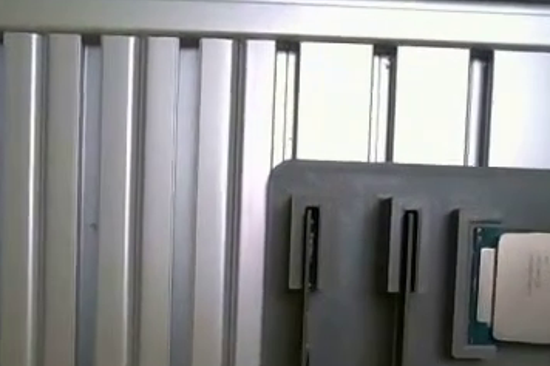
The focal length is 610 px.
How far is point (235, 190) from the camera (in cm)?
25.1
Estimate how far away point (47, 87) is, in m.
0.25
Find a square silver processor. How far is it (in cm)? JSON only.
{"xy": [544, 269], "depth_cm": 23.0}
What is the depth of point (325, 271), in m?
0.24
